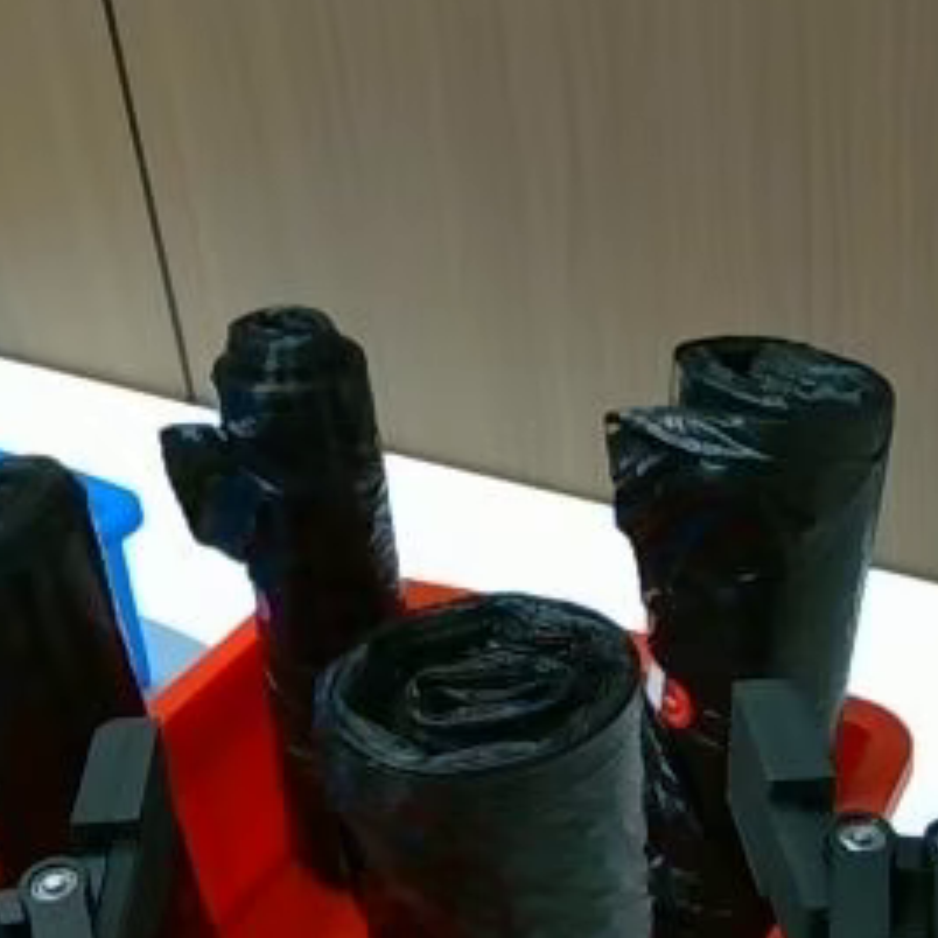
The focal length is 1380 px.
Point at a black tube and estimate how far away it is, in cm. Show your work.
Location: (481, 719)
Endpoints: (344, 820), (645, 808)
Apparent size = sqrt((645 - 344)^2 + (820 - 808)^2) = 301 px
Actual size ≈ 4.4 cm
Depth = focal length * actual size / apparent size = 1380 * 4.4 / 301 = 20.2 cm
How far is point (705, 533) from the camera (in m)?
0.277
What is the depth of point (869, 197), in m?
0.446
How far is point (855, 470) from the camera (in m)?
0.268
